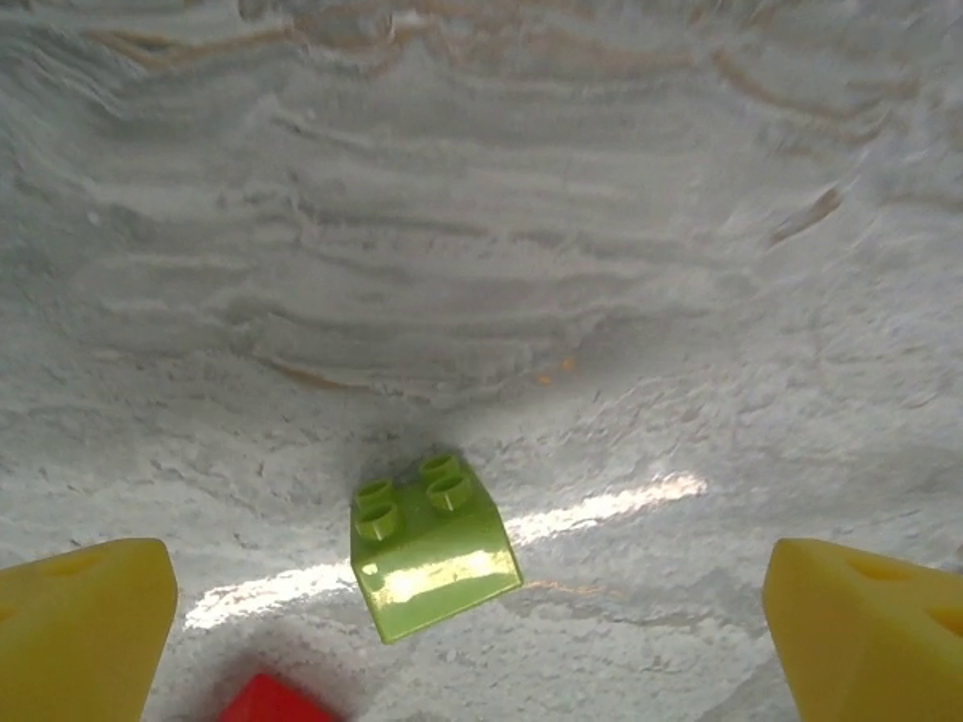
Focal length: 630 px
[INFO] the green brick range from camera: 126 millimeters
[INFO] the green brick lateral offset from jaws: left: 8 millimeters
